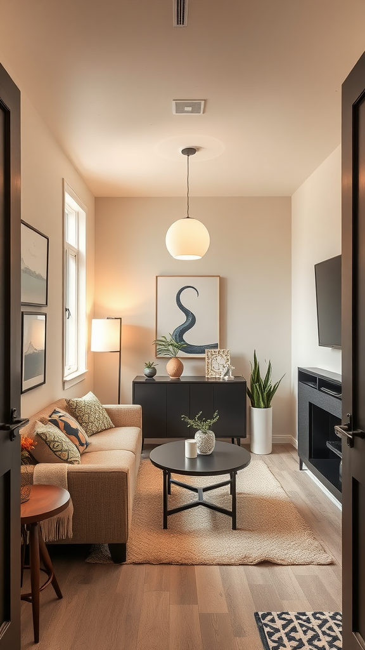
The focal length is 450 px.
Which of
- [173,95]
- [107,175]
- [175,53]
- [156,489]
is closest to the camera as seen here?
[175,53]

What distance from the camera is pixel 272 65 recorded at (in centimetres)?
249

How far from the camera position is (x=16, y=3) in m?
1.99

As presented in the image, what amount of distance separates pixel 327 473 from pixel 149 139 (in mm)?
2888

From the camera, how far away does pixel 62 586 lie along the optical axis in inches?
90.4

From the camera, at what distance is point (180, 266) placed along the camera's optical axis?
5.14 metres

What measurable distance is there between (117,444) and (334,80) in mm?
2759

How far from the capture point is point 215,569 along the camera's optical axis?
2.46m

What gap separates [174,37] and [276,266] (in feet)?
10.4

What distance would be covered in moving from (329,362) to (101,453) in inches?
79.6

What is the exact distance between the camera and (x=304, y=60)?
2447 mm

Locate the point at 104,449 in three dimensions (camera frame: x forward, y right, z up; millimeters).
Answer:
(3230, -553, -883)

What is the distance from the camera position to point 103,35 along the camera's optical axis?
222 centimetres

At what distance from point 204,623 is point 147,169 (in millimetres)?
3563

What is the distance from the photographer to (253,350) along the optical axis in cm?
511

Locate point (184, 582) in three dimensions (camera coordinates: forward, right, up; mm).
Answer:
(2334, 8, -1324)

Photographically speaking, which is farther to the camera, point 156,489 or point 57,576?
point 156,489

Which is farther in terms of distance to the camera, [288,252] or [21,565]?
[288,252]

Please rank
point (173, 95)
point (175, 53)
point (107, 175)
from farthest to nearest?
point (107, 175) > point (173, 95) > point (175, 53)

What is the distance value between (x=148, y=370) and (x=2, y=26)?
3256 mm

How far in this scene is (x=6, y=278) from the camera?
1.57 metres

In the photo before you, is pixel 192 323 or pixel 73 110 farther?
pixel 192 323

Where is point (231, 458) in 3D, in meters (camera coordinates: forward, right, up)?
(3.04, 0.33, -0.90)
